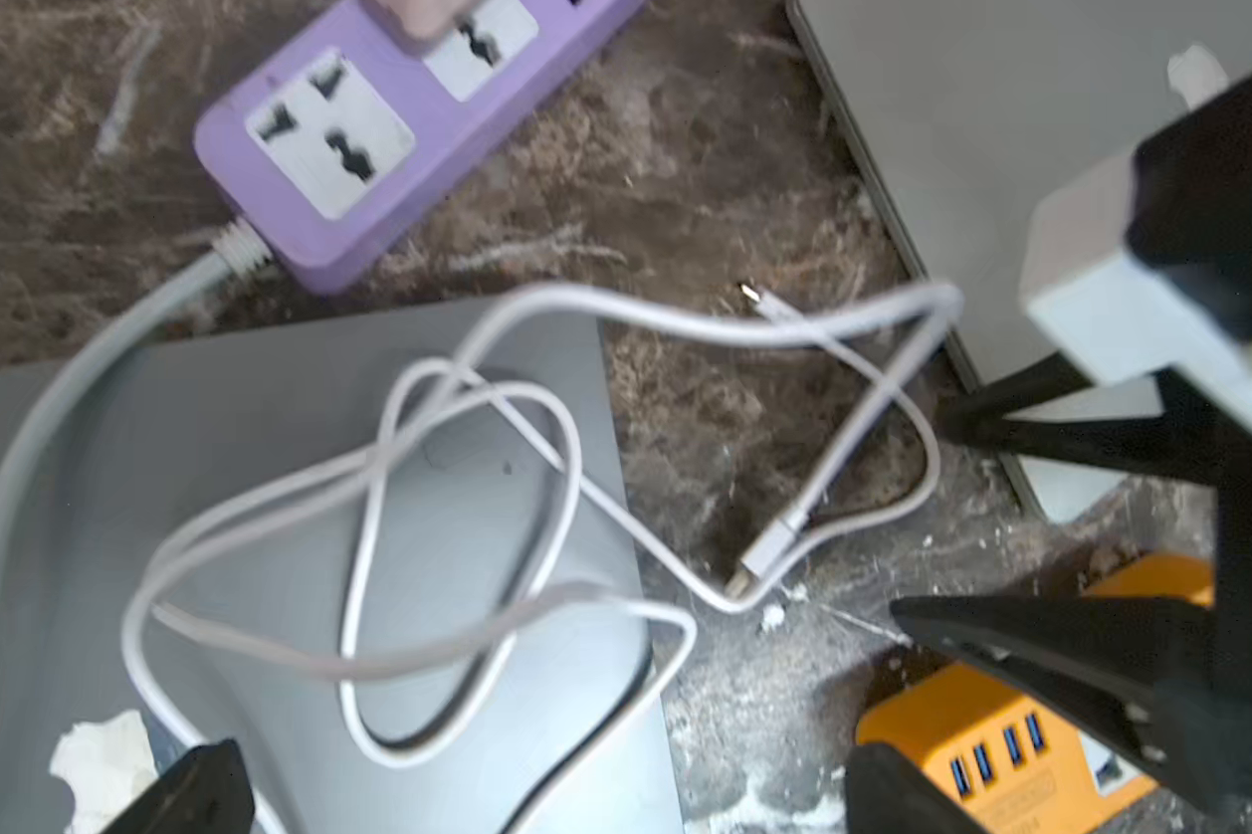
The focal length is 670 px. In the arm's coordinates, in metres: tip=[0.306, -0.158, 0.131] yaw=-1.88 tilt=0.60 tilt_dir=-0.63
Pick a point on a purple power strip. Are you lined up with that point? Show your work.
Purple power strip: pixel (345, 122)
Going straight down, the gripper lands at: (464, 620)
Offset right in the image ~ -0.036 m
Offset up in the image ~ 0.131 m
Image right, in the arm's axes = (cos(yaw), sin(yaw)) = (cos(-1.88), sin(-1.88)) = (-0.304, -0.953)
Image up, in the arm's axes = (-sin(yaw), cos(yaw)) = (0.953, -0.304)
Move = offset right * image right + offset up * image up = -0.036 * (-0.304, -0.953) + 0.131 * (0.953, -0.304) = (0.136, -0.006) m
New position = tip + move = (0.306, -0.158) + (0.136, -0.006) = (0.442, -0.164) m
Distance to move = sqrt(0.136**2 + (-0.006)**2) = 0.136 m
Lined up (within 0.02 m)? 0.136 >= 0.02, so no
